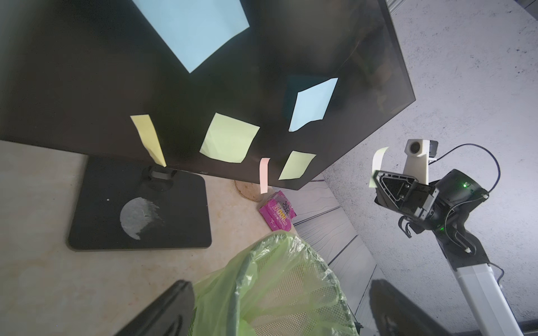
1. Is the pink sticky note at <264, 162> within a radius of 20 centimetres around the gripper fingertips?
no
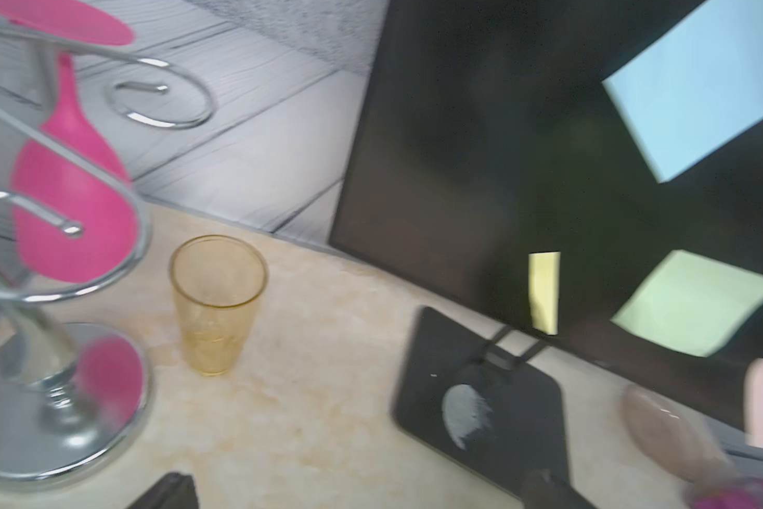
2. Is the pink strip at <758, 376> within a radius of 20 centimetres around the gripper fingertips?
no
